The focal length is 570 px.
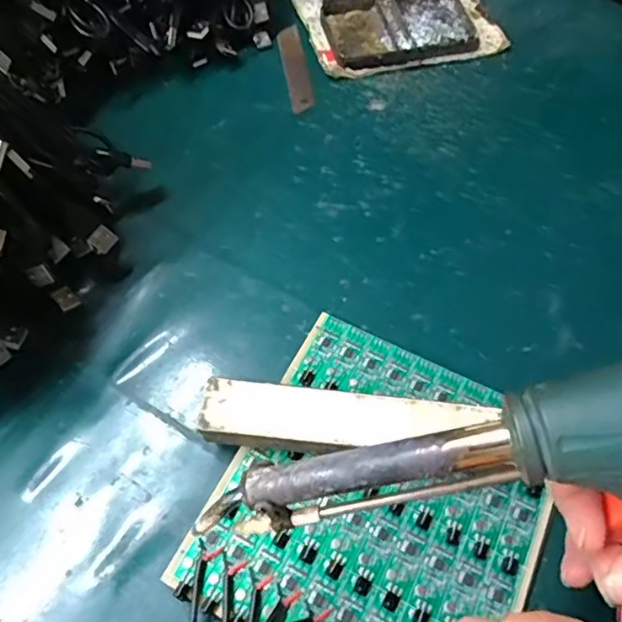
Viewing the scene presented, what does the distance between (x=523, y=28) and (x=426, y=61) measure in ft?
0.321

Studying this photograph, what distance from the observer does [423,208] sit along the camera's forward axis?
372 millimetres

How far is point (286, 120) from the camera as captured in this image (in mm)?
411

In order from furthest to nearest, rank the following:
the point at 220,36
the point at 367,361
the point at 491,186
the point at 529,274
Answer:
the point at 220,36
the point at 491,186
the point at 529,274
the point at 367,361

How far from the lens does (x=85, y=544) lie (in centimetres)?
26.2

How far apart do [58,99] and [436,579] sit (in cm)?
38.6

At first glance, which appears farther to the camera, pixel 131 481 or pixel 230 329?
pixel 230 329

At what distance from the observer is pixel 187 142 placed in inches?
15.77

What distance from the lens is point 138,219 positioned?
1.185 feet

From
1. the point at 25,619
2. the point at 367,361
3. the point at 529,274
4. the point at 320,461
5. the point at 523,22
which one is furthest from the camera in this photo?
the point at 523,22

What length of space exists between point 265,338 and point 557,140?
25.7 cm

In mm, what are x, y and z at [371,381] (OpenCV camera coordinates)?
(32, 37, 300)

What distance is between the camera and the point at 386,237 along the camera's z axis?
36.0cm

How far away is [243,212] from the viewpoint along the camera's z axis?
1.200 feet

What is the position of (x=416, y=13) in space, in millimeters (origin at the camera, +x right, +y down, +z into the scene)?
(85, -240, 462)

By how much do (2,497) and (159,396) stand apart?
8.5 cm

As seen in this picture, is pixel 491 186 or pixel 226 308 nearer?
pixel 226 308

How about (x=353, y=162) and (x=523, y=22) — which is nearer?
(x=353, y=162)

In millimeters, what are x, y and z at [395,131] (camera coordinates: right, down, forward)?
(60, -127, 407)

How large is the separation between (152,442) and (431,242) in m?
0.201

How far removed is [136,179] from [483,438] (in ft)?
0.940

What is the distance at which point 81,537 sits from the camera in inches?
10.38

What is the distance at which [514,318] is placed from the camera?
33.1 cm
